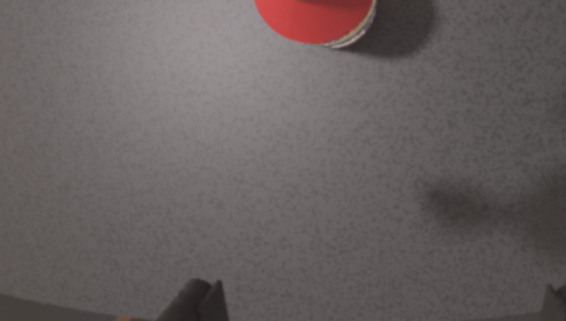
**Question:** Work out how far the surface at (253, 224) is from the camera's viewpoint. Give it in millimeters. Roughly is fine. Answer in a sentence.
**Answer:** The z-distance from the camera to the surface at (253, 224) is 365 mm.

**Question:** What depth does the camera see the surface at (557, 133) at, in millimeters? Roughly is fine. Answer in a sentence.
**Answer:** The photo places the surface at (557, 133) at a depth of 287 mm.

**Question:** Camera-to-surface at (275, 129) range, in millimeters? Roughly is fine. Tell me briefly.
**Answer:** The surface at (275, 129) is at a depth of 340 mm.

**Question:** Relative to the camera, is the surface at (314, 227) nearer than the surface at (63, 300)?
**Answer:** yes

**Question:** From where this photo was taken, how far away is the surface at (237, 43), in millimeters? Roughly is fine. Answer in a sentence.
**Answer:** The range from the camera to the surface at (237, 43) is 329 mm.

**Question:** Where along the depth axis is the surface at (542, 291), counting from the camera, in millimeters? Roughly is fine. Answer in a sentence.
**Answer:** From where the picture was taken, the surface at (542, 291) is about 321 mm away.

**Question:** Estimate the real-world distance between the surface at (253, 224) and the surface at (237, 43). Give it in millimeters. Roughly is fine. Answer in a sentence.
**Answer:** The vector from the surface at (253, 224) to the surface at (237, 43) has a length of 155 mm.

